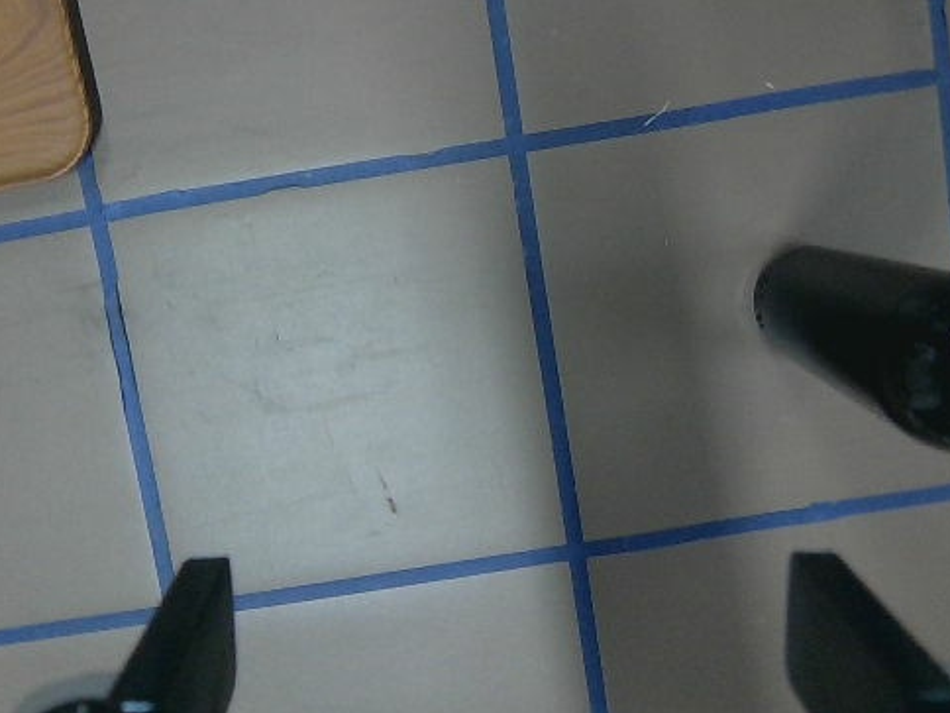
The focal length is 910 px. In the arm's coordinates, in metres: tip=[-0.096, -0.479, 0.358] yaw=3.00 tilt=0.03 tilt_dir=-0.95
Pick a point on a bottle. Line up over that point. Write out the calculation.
Bottle: at (945, 352)
Spot straight below the gripper: (467, 295)
Gap right in the image ≈ 0.178 m
Gap up in the image ≈ 0.000 m
Image right, in the arm's axes = (cos(yaw), sin(yaw)) = (cos(3.00), sin(3.00)) = (-0.990, 0.141)
Image up, in the arm's axes = (-sin(yaw), cos(yaw)) = (-0.141, -0.990)
Move = gap right × image right + gap up × image up = 0.178 × (-0.990, 0.141) + 0.000 × (-0.141, -0.990) = (-0.176, 0.025) m
Goal = tip + move = (-0.096, -0.479) + (-0.176, 0.025) = (-0.272, -0.454) m
Length of the move = √((-0.176)² + 0.025²) = 0.178 m
Lined up before moving (within 0.02 m)? 0.178 ≥ 0.02, so no
